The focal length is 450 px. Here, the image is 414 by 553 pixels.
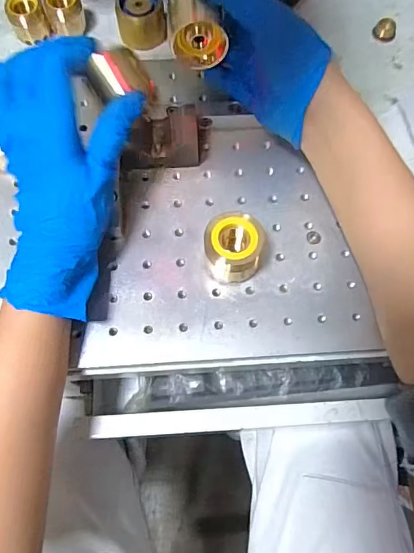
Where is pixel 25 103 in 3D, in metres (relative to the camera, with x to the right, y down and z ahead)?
(-0.113, -0.107, 0.291)

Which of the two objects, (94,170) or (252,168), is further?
(252,168)

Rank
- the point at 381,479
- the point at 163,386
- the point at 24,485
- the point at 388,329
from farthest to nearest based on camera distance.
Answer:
the point at 381,479 > the point at 163,386 > the point at 388,329 > the point at 24,485

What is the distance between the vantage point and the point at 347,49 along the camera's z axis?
1.389 feet

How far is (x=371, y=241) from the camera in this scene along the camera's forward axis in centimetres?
30.5

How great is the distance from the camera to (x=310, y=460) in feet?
1.32

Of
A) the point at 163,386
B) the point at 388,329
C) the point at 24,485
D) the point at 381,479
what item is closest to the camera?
the point at 24,485

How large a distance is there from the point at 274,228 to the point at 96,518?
276 mm

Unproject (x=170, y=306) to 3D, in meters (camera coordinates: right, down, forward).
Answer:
(-0.026, 0.022, 0.327)

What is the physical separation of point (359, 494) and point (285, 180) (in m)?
0.28

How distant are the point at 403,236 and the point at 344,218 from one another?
41mm

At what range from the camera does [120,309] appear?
1.069ft

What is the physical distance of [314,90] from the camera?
0.989 feet

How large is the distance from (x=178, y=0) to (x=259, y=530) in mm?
448

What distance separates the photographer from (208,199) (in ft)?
1.18

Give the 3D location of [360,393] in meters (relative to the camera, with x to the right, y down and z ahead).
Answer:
(0.127, 0.096, 0.365)

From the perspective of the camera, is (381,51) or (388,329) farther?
(381,51)

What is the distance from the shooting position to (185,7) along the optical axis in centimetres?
31.3

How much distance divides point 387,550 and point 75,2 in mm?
557

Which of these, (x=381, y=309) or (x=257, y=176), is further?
(x=257, y=176)

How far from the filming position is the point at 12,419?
26.2 cm

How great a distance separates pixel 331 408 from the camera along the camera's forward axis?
1.115ft

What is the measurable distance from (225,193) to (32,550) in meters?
0.28
